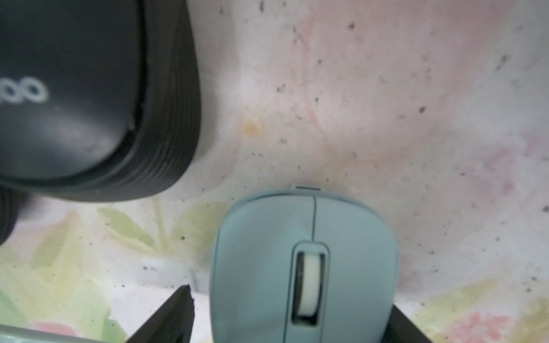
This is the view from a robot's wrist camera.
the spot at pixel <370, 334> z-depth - 6 centimetres
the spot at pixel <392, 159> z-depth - 7 centimetres
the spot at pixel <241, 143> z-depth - 7 centimetres
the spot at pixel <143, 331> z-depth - 7 centimetres
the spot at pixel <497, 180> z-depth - 8 centimetres
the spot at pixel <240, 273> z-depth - 6 centimetres
